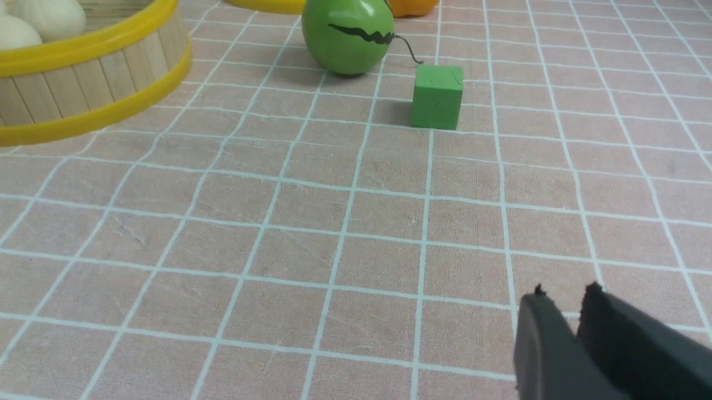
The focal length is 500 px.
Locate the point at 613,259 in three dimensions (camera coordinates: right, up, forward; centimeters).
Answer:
(14.6, -3.0, 28.6)

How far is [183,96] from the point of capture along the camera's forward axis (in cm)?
41.2

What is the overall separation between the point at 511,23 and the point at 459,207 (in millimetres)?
283

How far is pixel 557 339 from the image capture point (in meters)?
0.10

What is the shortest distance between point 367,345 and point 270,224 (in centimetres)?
10.2

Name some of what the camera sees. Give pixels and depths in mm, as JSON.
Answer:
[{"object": "basket", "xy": [83, 78], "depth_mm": 352}]

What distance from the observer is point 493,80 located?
0.43m

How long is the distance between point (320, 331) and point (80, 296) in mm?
132

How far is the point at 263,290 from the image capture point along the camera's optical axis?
273 millimetres

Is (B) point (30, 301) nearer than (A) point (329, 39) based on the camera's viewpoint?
Yes

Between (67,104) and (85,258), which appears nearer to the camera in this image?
(85,258)

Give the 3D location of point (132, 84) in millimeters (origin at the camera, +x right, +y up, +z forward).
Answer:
(-166, 91, 378)

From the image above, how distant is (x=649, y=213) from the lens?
31.2cm

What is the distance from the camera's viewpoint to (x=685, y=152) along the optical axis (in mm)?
355

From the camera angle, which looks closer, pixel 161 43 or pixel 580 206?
pixel 580 206

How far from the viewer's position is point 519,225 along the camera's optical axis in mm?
305

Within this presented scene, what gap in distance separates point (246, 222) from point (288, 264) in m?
0.04

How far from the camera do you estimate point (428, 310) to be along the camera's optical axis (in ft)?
0.86
